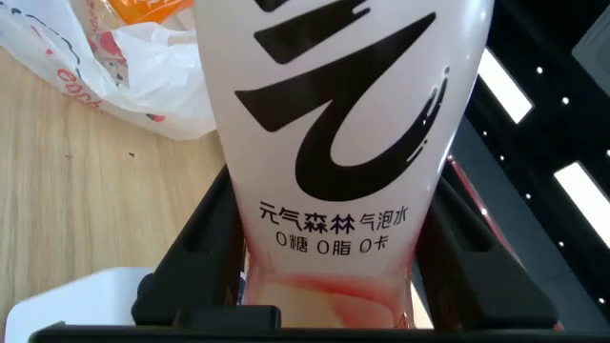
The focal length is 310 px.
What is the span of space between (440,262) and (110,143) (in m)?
0.269

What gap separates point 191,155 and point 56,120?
172mm

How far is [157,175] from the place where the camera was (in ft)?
0.981

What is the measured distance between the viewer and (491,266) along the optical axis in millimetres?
71

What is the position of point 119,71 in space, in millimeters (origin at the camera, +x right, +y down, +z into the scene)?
(-177, -94, 298)

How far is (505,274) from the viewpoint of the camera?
0.069 metres

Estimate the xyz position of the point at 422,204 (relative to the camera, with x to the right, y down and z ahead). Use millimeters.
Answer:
(31, 9, 80)

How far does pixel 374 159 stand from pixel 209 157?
0.396m

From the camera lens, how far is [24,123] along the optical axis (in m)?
0.194

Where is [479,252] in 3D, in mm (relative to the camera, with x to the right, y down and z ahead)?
(43, 20, 75)

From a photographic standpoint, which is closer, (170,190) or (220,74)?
(220,74)

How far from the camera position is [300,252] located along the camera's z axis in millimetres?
82

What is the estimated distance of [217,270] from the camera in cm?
7.3

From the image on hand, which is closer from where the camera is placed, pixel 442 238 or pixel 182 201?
pixel 442 238

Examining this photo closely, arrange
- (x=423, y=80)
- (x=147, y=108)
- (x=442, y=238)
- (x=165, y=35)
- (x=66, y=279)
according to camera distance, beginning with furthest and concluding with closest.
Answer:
(x=165, y=35), (x=147, y=108), (x=66, y=279), (x=442, y=238), (x=423, y=80)

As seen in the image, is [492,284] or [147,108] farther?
[147,108]

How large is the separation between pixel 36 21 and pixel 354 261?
240mm

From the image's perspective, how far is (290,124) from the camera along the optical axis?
0.207 feet

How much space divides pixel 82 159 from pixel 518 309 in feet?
0.858

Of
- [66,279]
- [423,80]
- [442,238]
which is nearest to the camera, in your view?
[423,80]

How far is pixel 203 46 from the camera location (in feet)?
0.209

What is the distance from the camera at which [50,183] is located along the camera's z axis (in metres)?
0.192

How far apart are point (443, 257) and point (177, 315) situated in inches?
2.54
